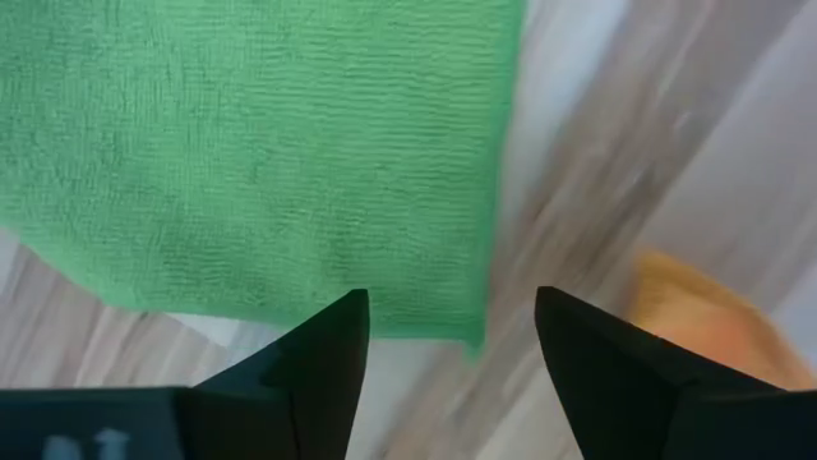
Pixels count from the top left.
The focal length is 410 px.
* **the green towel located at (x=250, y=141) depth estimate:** 11.6cm
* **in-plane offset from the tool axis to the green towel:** left by 5.6cm / up by 4.0cm
